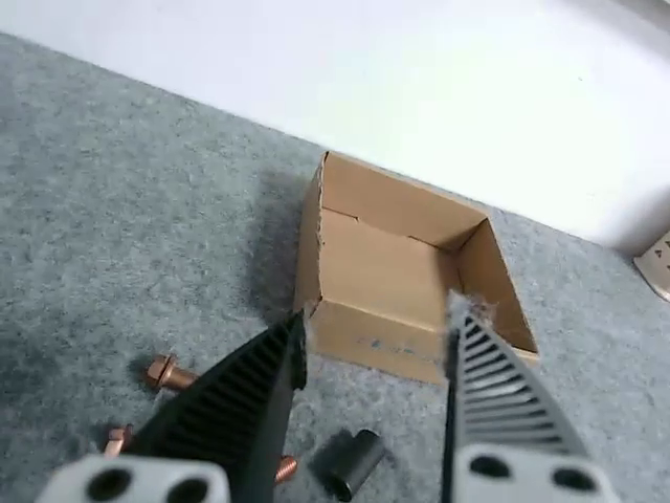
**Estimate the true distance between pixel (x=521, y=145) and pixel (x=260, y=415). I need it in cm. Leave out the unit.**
51.9

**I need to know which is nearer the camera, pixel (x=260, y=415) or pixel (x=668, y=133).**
pixel (x=260, y=415)

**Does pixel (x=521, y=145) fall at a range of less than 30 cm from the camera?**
no

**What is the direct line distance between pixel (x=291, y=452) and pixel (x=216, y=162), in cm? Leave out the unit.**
23.9

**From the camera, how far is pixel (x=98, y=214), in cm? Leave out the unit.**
29.7

